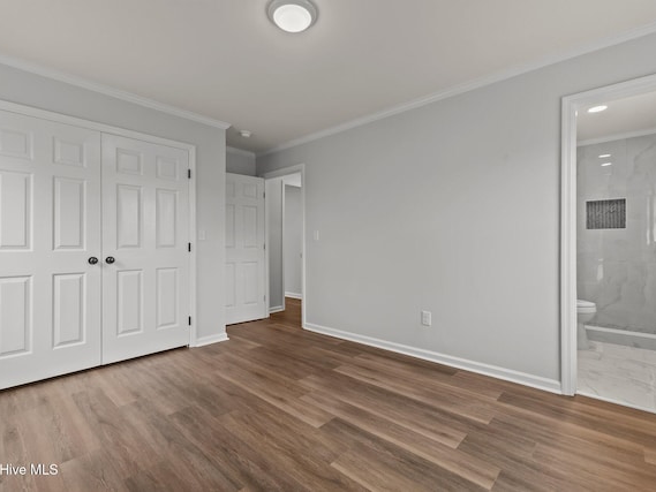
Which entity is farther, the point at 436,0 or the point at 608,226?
the point at 608,226

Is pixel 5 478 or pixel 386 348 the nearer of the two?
pixel 5 478

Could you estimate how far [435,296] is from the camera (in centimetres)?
312

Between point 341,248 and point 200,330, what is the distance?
185cm

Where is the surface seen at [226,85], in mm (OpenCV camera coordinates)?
(-899, -1415, 2870)

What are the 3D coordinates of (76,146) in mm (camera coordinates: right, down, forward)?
(-2133, -840, 2727)

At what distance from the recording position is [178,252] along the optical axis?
3395 millimetres

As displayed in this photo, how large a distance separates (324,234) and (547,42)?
2723mm

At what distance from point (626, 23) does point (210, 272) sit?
13.1 feet

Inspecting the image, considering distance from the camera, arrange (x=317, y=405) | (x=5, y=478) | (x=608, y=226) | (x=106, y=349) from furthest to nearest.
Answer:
(x=608, y=226) → (x=106, y=349) → (x=317, y=405) → (x=5, y=478)

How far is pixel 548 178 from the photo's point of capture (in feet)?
8.26

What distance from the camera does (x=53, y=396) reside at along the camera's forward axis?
232 cm

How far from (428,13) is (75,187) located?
298cm

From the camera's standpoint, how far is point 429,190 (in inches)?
125

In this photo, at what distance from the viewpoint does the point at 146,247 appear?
316 cm

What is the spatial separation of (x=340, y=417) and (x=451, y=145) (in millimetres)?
2459

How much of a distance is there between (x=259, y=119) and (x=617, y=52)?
3.07 metres

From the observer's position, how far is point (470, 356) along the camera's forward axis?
290 cm

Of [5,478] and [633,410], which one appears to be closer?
[5,478]

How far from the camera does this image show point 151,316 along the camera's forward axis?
10.5ft

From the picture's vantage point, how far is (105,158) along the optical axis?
289cm

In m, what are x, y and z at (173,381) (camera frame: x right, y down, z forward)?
(-1.24, 1.09, 2.60)

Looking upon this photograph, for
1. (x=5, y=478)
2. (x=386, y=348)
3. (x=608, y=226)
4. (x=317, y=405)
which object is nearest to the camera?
(x=5, y=478)
